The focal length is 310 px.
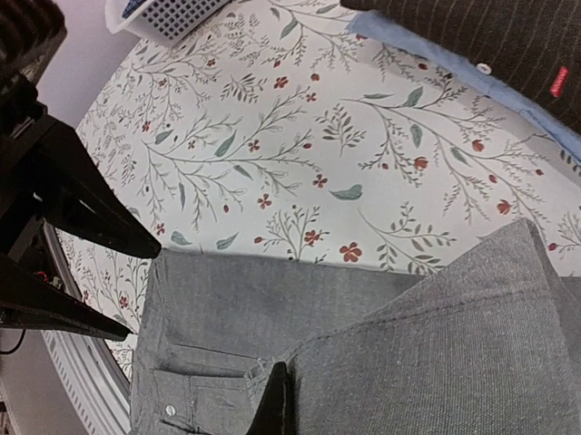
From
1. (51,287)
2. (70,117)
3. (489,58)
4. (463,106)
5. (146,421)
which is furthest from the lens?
(70,117)

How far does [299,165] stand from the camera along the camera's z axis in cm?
27.9

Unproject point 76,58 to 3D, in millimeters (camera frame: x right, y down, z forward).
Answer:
(-430, -315, 459)

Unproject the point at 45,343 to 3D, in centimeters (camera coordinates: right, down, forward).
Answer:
(-41.7, 21.7, 37.7)

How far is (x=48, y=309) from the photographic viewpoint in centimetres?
8.6

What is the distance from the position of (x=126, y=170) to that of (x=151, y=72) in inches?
7.05

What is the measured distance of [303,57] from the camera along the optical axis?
12.34 inches

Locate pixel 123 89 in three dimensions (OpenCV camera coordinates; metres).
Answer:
(-0.293, -0.221, 0.454)

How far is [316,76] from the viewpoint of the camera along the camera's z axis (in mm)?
300

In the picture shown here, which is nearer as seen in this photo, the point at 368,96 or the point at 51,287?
the point at 51,287

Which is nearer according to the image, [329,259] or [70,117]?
[329,259]

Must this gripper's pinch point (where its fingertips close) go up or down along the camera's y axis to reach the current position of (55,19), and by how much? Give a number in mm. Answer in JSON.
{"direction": "up", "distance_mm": 101}

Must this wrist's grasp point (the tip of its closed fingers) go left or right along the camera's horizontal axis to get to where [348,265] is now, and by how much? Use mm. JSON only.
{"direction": "right", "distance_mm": 43}

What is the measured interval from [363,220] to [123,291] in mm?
287

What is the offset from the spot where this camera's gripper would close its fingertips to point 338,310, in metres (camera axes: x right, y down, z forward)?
(0.034, 0.021, 0.138)

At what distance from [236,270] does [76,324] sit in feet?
0.59

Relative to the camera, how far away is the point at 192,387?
251mm

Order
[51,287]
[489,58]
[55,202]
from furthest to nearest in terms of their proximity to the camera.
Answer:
[489,58]
[55,202]
[51,287]

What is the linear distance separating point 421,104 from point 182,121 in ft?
0.91

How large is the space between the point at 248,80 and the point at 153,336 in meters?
0.31

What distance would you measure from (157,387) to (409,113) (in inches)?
14.19

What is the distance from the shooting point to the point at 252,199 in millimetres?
288

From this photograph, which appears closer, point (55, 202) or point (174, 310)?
point (55, 202)

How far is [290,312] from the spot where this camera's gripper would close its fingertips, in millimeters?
155

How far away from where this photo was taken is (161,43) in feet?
1.31

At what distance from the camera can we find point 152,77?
42.3cm

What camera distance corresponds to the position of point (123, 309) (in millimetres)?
321
